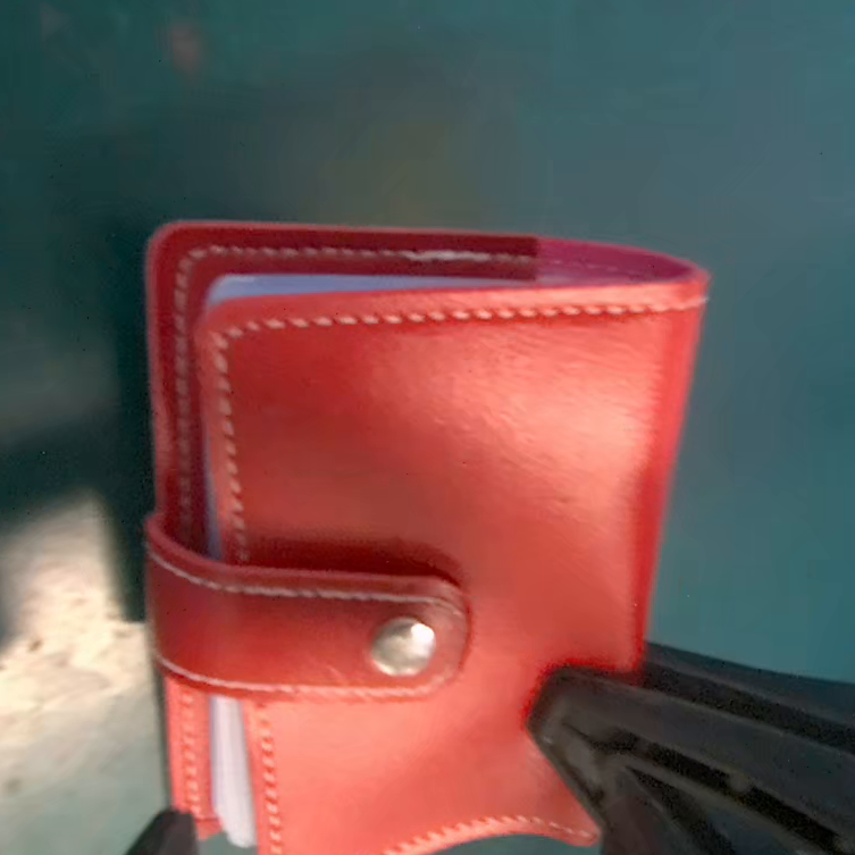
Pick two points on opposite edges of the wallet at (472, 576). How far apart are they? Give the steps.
Actual span ≈ 7.9 cm
Edges: (145, 564), (652, 583)
Span in the image = √((652 - 145)² + (583 - 564)²) = 507 px
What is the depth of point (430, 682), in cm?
11.2
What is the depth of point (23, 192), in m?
0.10
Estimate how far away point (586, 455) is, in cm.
11.2
